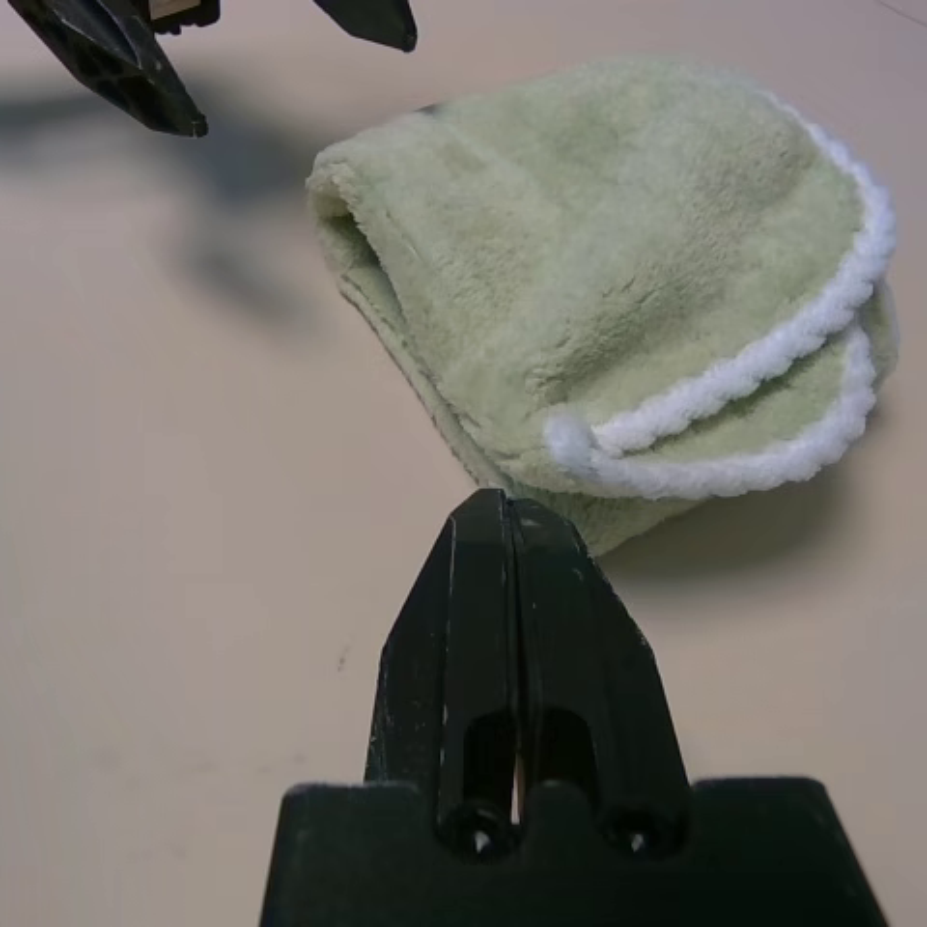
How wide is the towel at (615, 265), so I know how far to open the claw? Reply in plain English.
0.136m, roughly.
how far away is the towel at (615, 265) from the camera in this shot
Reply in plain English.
0.186m or so.
